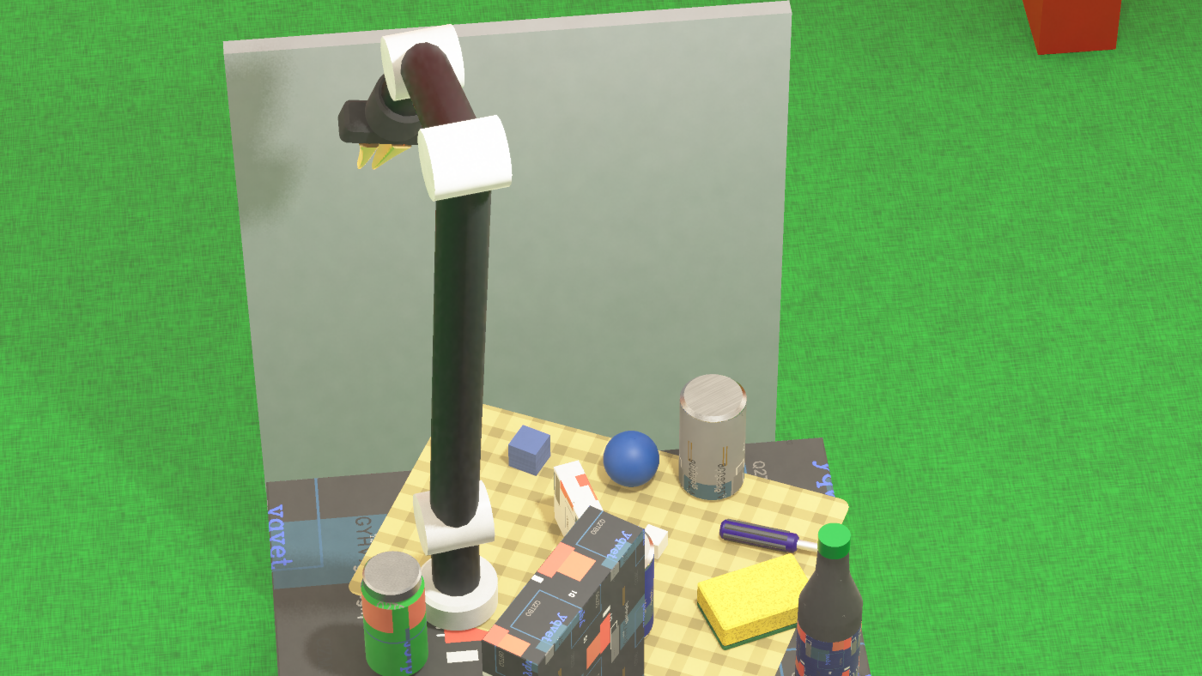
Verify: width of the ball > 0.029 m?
Yes

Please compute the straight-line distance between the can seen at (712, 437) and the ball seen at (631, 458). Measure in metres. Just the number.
0.09

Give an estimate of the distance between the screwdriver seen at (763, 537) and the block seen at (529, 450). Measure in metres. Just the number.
0.26

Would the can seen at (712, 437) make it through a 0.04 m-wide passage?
No

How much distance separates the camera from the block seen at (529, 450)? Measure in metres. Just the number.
3.90

